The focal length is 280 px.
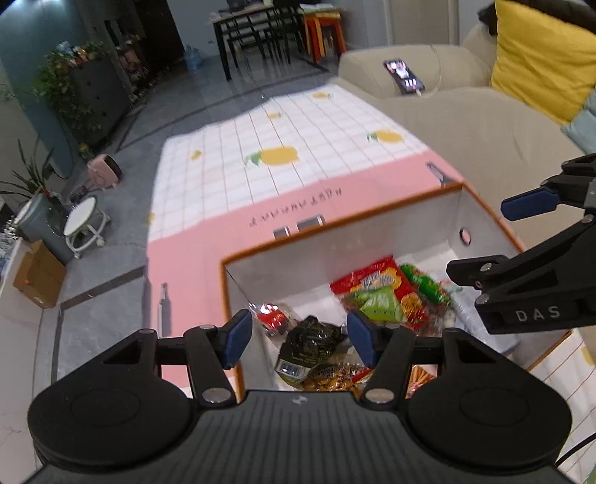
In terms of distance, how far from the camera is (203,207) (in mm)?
525

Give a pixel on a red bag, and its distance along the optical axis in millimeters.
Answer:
[376,279], 330 millimeters

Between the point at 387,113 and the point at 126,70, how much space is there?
5033 millimetres

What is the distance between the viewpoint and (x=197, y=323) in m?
0.368

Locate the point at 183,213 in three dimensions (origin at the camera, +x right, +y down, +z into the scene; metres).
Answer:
(-0.234, -0.073, 0.530)

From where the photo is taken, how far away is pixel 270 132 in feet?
2.195

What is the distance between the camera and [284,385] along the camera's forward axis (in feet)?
0.964

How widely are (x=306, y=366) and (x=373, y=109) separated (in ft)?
2.180

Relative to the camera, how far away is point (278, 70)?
8.199ft

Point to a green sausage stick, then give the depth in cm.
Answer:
[424, 285], 30.4 cm

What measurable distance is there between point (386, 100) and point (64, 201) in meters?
2.285

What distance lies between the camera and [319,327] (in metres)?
0.302

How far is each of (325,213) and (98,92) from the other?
312.7cm

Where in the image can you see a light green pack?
[378,303]

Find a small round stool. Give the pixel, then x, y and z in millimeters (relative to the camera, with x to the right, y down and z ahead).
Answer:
(83, 223), at (-1074, -127, 1082)

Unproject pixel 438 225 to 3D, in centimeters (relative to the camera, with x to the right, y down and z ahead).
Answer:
(18.3, -3.1, 33.1)

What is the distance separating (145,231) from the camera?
118.8 centimetres

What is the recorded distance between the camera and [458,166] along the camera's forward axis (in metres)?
0.472

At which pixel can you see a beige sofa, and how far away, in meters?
(484, 123), 0.553 meters

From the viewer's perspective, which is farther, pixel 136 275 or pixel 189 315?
pixel 136 275

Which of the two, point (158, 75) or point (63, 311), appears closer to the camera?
point (63, 311)

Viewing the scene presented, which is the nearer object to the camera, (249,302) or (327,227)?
(327,227)

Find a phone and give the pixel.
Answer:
(404,76)
